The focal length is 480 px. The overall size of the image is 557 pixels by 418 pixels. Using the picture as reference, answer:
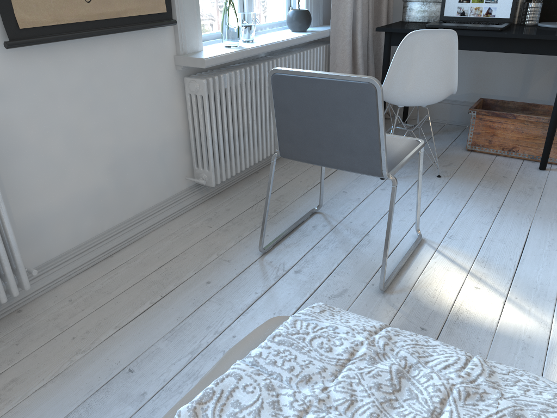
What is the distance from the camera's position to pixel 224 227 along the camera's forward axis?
232 cm

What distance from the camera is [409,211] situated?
2431mm

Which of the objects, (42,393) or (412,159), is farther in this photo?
(412,159)

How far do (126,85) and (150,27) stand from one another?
26 centimetres

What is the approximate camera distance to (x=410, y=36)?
2.40 m

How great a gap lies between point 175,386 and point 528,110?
2888 millimetres

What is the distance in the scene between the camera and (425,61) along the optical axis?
2.47m

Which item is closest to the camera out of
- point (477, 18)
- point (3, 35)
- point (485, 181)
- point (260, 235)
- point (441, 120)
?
point (3, 35)

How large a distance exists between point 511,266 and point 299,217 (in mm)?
966

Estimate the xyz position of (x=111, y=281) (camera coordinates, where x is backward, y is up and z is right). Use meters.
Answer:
(-1.93, -0.25, -0.67)

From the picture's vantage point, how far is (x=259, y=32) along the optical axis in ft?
9.41

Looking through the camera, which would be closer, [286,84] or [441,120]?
[286,84]

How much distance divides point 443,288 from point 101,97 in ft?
5.07

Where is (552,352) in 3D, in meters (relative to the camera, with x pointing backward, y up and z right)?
(-1.53, -0.43, 0.87)

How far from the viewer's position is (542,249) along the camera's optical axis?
2.09 metres

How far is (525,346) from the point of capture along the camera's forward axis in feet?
5.12

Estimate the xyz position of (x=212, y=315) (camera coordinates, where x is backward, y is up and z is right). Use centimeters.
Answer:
(-173, -35, -24)

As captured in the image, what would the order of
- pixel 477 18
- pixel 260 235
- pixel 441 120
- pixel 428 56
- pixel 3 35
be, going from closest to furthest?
pixel 3 35 → pixel 260 235 → pixel 428 56 → pixel 477 18 → pixel 441 120

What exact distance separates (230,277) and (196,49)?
44.5 inches

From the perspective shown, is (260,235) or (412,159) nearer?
(260,235)

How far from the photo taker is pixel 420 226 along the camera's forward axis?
7.52ft

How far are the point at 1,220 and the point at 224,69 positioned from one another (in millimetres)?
1290

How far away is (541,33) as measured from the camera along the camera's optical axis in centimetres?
264
